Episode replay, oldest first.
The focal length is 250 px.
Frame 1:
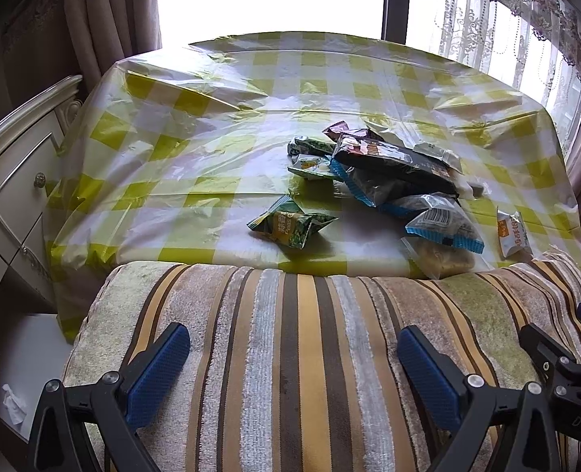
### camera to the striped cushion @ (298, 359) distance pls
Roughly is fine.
4 inches

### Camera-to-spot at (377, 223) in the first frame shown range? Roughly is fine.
9 inches

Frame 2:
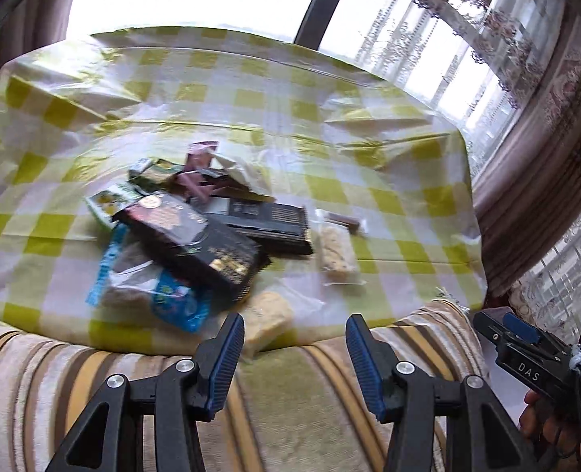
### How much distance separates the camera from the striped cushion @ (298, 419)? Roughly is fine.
4 inches

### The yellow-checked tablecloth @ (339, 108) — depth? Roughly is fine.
19 inches

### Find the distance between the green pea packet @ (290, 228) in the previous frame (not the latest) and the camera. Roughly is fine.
8 inches

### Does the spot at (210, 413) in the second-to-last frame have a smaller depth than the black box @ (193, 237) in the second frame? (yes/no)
Yes

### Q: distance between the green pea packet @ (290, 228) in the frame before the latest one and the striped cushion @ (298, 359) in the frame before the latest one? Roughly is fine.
5 inches

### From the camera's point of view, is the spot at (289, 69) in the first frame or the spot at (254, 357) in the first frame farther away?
The spot at (289, 69) in the first frame

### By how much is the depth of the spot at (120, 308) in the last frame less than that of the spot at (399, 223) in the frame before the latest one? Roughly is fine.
3 inches

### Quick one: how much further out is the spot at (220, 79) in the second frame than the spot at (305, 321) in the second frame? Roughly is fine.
8 inches

